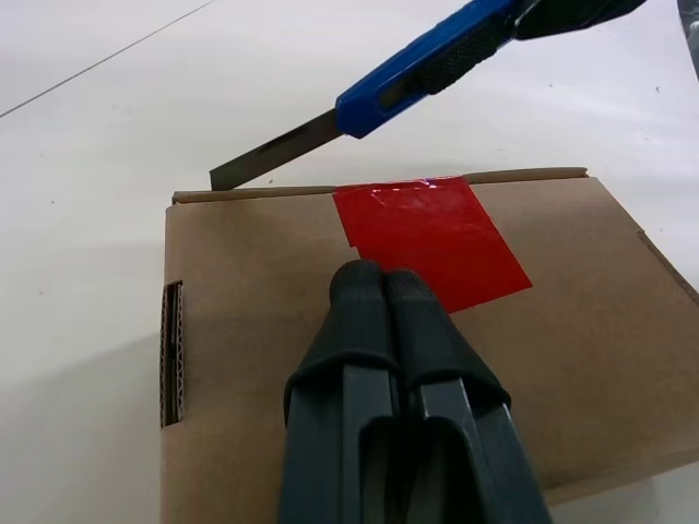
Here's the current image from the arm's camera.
Operator: Please tell me the depth of the spot at 522,173 as seen from the camera.
Robot: The spot at 522,173 sits 6.1 inches from the camera.
Operator: Between the spot at 560,437 and the spot at 376,124, which is at greater depth?
Robot: Measured from the camera, the farther of the spot at 560,437 and the spot at 376,124 is the spot at 376,124.
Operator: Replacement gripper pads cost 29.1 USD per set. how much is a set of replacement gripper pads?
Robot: A set costs 29.1 USD.
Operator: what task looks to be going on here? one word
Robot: unboxing
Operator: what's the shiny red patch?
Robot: It's a piece of red tape.
Operator: Report the depth value at the tape at pixel 433,239.
Robot: The camera is separated from the tape at pixel 433,239 by 5.1 inches.
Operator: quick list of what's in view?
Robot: box cutter, cardboard box, red tape, gripper fingers, white table
